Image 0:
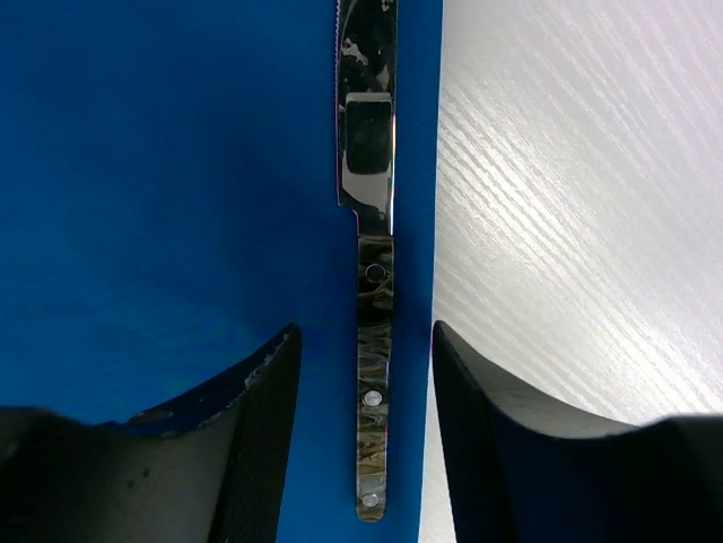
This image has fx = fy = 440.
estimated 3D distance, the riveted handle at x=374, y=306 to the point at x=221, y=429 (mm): 83
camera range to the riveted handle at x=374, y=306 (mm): 149
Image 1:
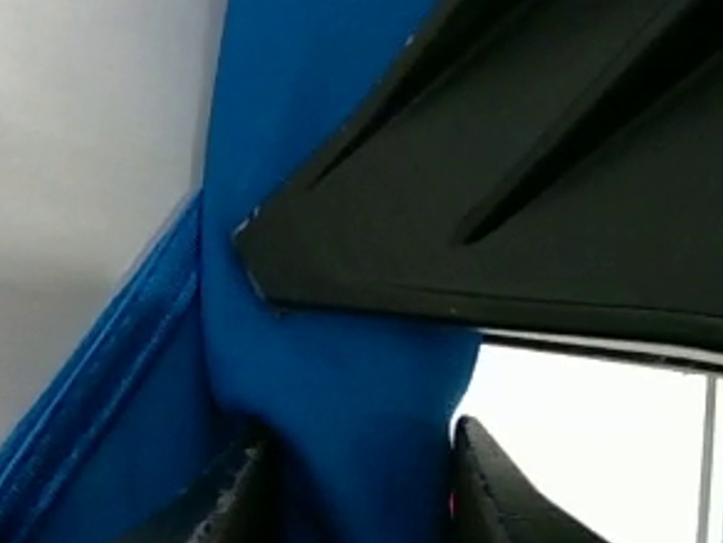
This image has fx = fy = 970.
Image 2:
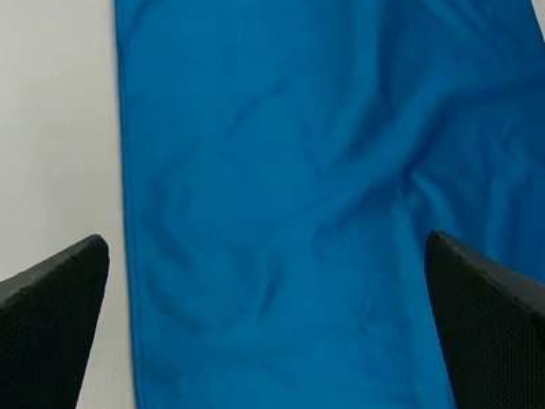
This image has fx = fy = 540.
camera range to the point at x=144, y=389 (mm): 363
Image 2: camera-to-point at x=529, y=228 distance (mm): 530
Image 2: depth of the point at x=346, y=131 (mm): 474
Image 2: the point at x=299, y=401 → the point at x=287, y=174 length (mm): 171
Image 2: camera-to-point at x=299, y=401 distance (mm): 397
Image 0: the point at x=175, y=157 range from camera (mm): 132
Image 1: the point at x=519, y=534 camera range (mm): 100
